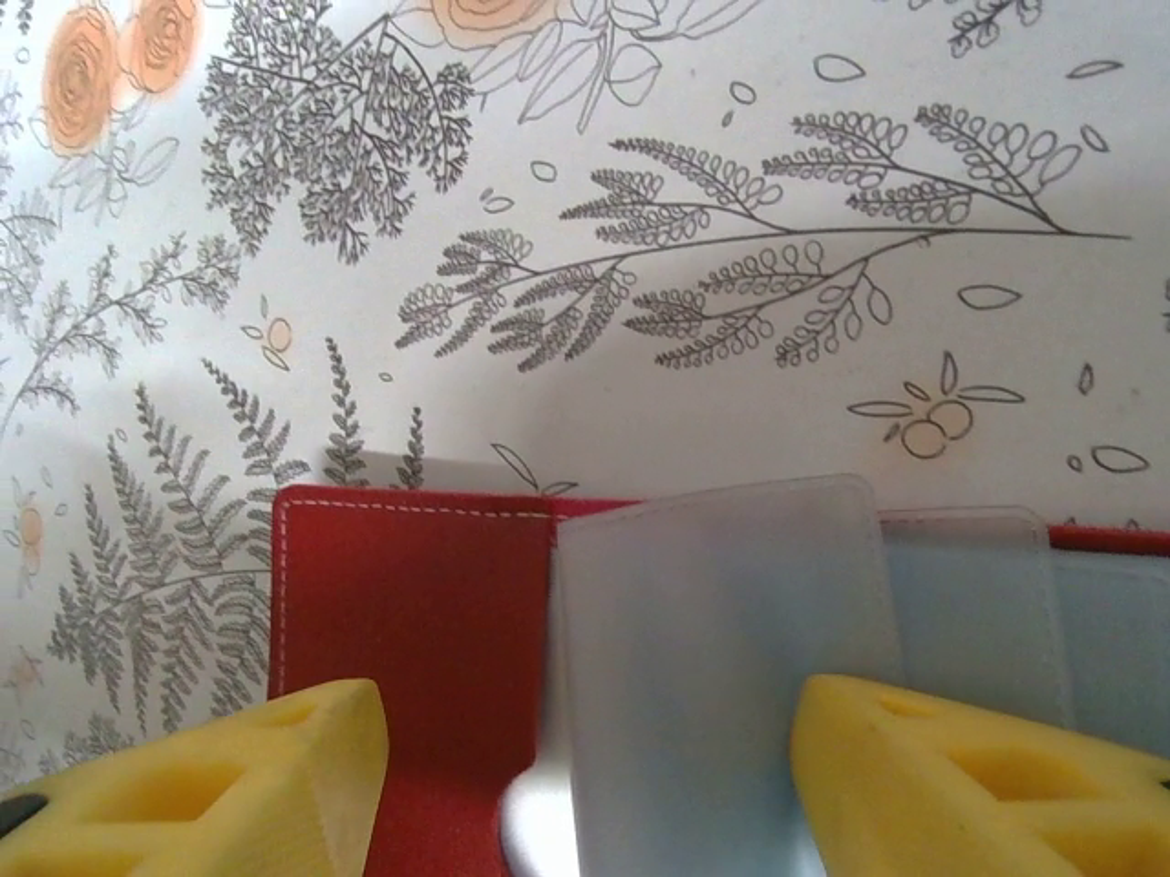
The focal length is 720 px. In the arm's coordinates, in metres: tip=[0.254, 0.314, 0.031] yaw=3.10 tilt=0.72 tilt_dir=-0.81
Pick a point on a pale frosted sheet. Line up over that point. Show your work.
Pale frosted sheet: pixel (732, 676)
Going straight down, the gripper lands at: (630, 692)
Error right in the image ≈ 0.014 m
Error up in the image ≈ 0.004 m
Image right, in the arm's axes = (cos(yaw), sin(yaw)) = (cos(3.10), sin(3.10)) = (-0.999, 0.042)
Image up, in the arm's axes = (-sin(yaw), cos(yaw)) = (-0.042, -0.999)
Move = error right × image right + error up × image up = 0.014 × (-0.999, 0.042) + 0.004 × (-0.042, -0.999) = (-0.014, -0.003) m
New position = tip + move = (0.254, 0.314) + (-0.014, -0.003) = (0.240, 0.311) m
Distance to move = √((-0.014)² + (-0.003)²) = 0.014 m
Lined up before moving (within 0.02 m)? 0.014 < 0.02, so yes
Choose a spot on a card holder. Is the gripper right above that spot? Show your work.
Card holder: pixel (423, 605)
Going straight down, the gripper lands at: (630, 692)
Error right in the image ≈ -0.038 m
Error up in the image ≈ 0.009 m
Image right, in the arm's axes = (cos(yaw), sin(yaw)) = (cos(3.10), sin(3.10)) = (-0.999, 0.042)
Image up, in the arm's axes = (-sin(yaw), cos(yaw)) = (-0.042, -0.999)
Move = error right × image right + error up × image up = -0.038 × (-0.999, 0.042) + 0.009 × (-0.042, -0.999) = (0.038, -0.011) m
New position = tip + move = (0.254, 0.314) + (0.038, -0.011) = (0.292, 0.303) m
Distance to move = √(0.038² + (-0.011)²) = 0.040 m
Lined up (within 0.02 m)? 0.040 ≥ 0.02, so no
